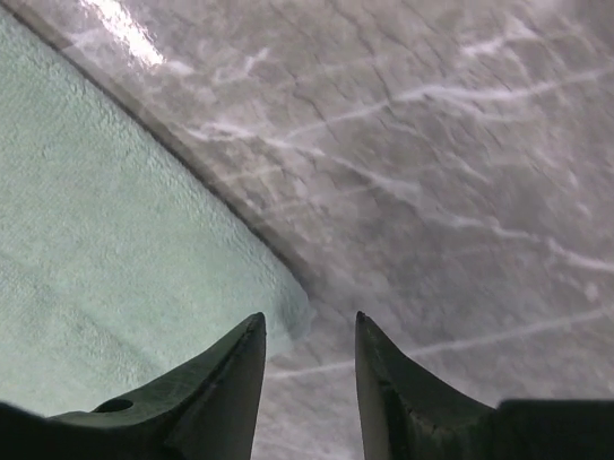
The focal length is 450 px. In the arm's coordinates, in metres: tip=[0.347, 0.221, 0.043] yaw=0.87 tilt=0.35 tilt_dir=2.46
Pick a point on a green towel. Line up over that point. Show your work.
Green towel: at (103, 268)
Going straight down, the gripper lands at: (312, 277)
Offset right in the picture ~ -0.080 m
Offset up in the picture ~ 0.007 m
Picture right, in the arm's axes = (cos(yaw), sin(yaw)) = (cos(0.87), sin(0.87)) = (0.645, 0.764)
Picture up, in the arm's axes = (-sin(yaw), cos(yaw)) = (-0.764, 0.645)
Move = offset right * picture right + offset up * picture up = -0.080 * (0.645, 0.764) + 0.007 * (-0.764, 0.645) = (-0.057, -0.057) m
Goal = tip + move = (0.347, 0.221) + (-0.057, -0.057) = (0.290, 0.164) m
Distance to move = sqrt((-0.057)**2 + (-0.057)**2) = 0.081 m
Already lined up (within 0.02 m)? 0.081 >= 0.02, so no
